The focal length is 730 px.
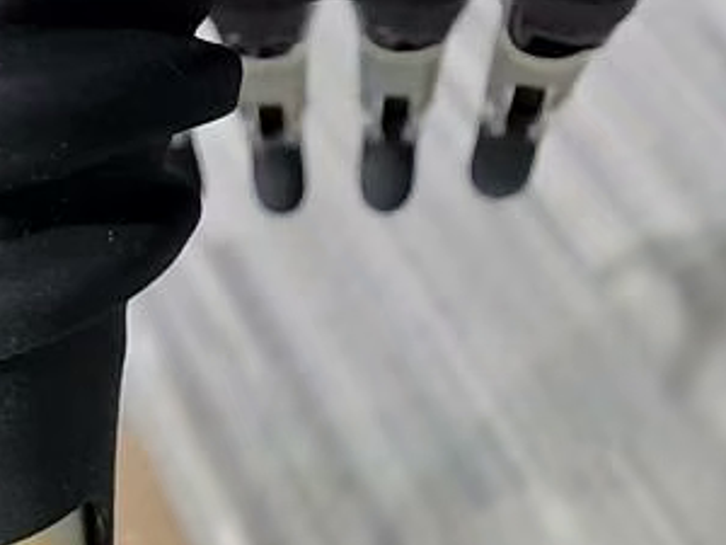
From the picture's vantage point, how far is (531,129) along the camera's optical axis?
18.2 cm

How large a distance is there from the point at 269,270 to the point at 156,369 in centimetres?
16.4

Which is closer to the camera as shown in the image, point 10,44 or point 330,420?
point 10,44

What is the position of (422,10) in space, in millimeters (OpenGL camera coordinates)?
(10, 42, -120)

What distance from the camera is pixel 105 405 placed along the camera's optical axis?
0.280ft

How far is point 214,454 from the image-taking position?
0.692 meters

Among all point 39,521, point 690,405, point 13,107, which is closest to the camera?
point 13,107

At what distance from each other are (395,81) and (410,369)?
47.7 centimetres

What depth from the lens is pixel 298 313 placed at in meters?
0.658

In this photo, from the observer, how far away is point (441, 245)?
0.611m

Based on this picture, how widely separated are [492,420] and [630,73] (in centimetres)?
28.0

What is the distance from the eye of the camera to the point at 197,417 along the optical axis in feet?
2.293

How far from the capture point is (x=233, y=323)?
68.4cm

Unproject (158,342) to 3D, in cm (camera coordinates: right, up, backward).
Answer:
(-20.4, -7.1, -71.7)

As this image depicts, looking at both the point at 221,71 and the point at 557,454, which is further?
the point at 557,454

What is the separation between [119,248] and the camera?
0.069 m

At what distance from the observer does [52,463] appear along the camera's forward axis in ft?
0.265

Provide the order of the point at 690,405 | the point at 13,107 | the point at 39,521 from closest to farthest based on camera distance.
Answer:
1. the point at 13,107
2. the point at 39,521
3. the point at 690,405

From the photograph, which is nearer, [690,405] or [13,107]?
[13,107]

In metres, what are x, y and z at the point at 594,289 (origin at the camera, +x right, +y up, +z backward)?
(0.172, -0.013, -0.568)

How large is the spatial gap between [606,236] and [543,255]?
46mm

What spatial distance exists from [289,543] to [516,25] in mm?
609

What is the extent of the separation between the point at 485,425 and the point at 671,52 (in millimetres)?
308
